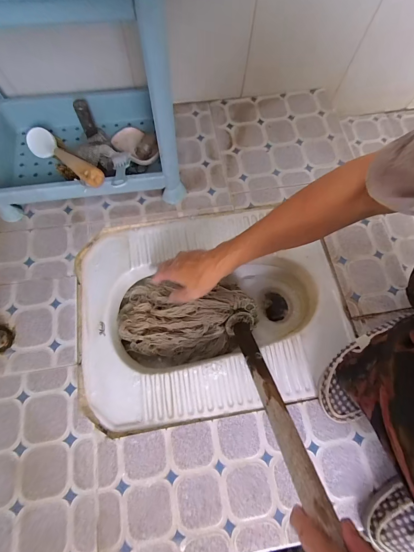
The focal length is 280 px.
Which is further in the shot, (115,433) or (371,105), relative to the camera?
(371,105)

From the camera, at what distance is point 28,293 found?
0.525 meters

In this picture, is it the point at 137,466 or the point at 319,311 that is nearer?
the point at 137,466

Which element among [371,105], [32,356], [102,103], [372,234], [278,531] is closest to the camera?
[278,531]

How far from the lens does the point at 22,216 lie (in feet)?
1.900

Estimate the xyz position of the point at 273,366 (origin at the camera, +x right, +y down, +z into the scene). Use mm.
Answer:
(117, 159, 485)

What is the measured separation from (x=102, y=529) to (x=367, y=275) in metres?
0.616

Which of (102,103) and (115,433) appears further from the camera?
(102,103)

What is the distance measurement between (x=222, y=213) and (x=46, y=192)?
13.47 inches

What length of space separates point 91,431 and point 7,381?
0.561 ft

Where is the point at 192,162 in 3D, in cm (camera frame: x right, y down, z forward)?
(-3.3, -26.2, 63.8)

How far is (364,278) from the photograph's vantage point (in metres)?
0.542

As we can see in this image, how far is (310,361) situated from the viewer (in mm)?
486

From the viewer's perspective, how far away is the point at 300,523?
0.271 m

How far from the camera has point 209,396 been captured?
47.2cm

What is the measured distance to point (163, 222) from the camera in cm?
58.1

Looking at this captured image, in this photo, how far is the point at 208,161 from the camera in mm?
634

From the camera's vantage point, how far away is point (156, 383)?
0.480 m

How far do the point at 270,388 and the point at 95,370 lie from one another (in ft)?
0.984

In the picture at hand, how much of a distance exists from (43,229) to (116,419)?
397mm

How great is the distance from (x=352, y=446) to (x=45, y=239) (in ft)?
2.205

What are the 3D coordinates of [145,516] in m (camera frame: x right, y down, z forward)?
(-0.091, 0.358, 0.411)

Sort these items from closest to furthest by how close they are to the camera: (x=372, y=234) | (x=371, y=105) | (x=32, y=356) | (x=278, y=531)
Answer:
(x=278, y=531) → (x=32, y=356) → (x=372, y=234) → (x=371, y=105)
